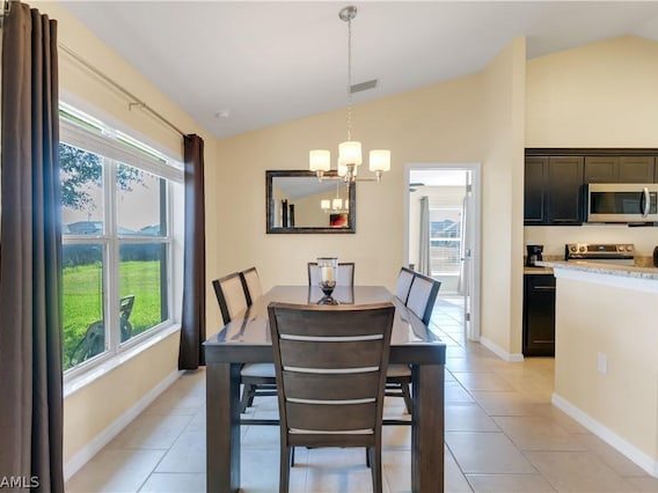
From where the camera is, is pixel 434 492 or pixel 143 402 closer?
pixel 434 492

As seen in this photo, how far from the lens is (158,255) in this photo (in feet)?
11.6

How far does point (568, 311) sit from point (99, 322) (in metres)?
3.34

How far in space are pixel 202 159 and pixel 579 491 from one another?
3.81 metres

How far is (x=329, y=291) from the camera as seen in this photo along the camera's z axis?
281cm

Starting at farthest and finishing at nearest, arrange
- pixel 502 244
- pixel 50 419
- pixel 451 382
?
pixel 502 244 → pixel 451 382 → pixel 50 419

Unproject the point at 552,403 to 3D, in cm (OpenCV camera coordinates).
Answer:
(175, 123, 302)

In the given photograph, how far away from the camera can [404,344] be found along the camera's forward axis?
5.81 ft

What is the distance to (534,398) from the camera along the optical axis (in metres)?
3.12

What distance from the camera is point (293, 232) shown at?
4.88 meters

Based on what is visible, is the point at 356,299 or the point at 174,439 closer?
the point at 174,439

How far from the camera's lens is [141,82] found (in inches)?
110

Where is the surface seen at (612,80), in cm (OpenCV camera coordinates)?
(333, -195, 451)

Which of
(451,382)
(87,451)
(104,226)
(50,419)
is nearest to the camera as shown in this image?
(50,419)

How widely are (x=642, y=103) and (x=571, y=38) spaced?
4.21ft

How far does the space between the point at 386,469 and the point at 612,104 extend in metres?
4.82

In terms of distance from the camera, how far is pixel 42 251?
160cm

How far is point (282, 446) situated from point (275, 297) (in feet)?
5.04

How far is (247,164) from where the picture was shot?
4.85 metres

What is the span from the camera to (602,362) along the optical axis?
2504 mm

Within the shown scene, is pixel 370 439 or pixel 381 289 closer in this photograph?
pixel 370 439

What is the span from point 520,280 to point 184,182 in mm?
3536

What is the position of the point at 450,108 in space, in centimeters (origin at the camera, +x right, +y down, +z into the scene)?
(152, -173, 480)
